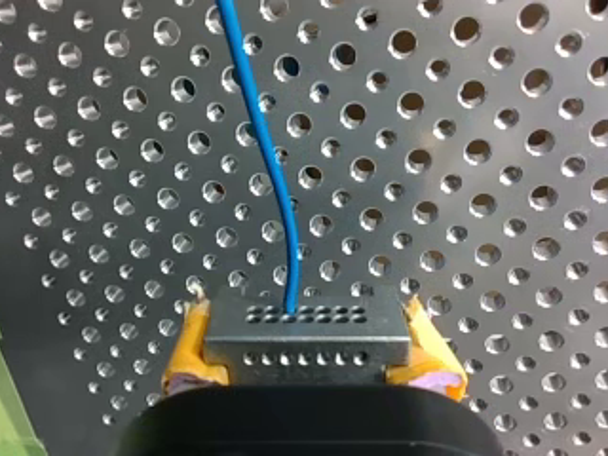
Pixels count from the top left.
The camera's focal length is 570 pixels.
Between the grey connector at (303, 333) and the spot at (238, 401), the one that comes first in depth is the spot at (238, 401).
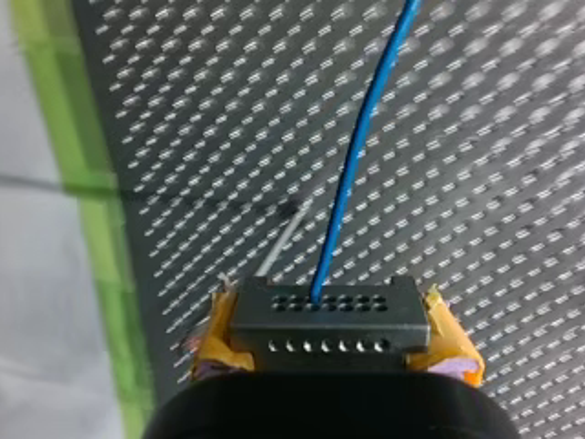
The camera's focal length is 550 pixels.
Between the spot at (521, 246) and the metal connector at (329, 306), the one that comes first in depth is the metal connector at (329, 306).
